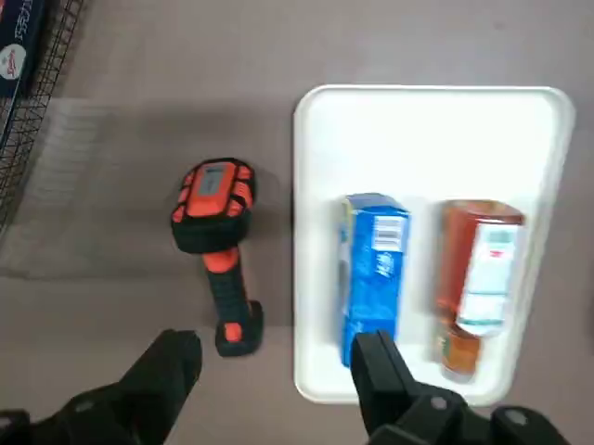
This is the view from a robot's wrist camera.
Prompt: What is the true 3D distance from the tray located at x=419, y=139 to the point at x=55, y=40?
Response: 0.357 m.

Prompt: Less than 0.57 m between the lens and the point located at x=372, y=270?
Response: Yes.

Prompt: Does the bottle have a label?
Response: Yes, there is a pale label on the bottle.

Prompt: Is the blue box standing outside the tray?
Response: No, it's in the tray.

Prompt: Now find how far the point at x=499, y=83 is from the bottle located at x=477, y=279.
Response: 0.189 m.

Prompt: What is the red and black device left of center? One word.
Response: Scanner

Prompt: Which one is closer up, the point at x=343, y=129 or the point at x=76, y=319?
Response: The point at x=343, y=129.

